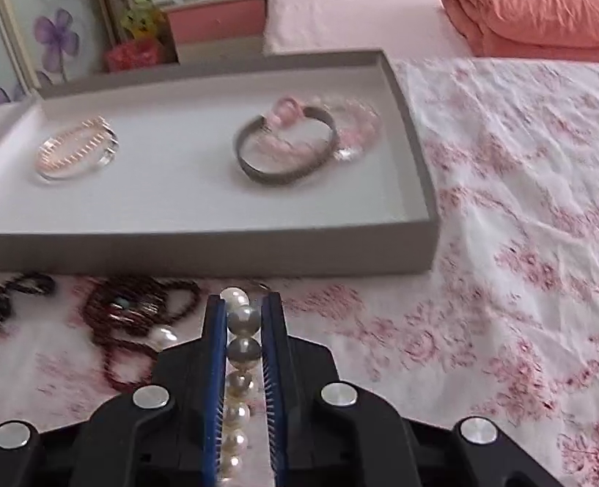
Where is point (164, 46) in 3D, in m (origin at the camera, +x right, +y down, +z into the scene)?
(-0.622, -0.920, 1.913)

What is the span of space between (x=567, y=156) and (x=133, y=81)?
0.355 meters

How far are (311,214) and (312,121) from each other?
98 mm

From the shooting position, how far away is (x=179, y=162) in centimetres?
29.9

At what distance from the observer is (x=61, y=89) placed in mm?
363

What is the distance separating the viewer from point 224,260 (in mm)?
211

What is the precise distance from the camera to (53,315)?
0.212m

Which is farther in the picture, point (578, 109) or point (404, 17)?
point (404, 17)

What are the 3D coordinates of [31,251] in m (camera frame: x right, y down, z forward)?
(-0.145, 0.007, 0.217)

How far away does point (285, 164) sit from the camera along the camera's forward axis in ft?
0.923

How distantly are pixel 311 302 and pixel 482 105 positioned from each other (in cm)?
22.2

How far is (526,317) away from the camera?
0.190m

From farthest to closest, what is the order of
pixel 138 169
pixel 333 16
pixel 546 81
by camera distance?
pixel 333 16, pixel 546 81, pixel 138 169

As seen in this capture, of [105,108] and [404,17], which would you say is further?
[404,17]

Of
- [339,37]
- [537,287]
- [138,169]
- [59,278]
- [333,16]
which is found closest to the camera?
[537,287]

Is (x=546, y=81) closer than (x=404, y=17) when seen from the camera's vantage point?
Yes

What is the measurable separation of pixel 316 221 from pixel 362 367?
0.092 metres

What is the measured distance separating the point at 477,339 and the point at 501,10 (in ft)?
3.298

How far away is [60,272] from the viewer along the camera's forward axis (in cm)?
22.9

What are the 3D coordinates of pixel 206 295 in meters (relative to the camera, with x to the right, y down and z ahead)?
(-0.045, 0.026, 0.217)

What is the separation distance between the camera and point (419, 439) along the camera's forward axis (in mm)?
73

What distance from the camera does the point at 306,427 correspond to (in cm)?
7.3

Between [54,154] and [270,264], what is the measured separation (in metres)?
0.234
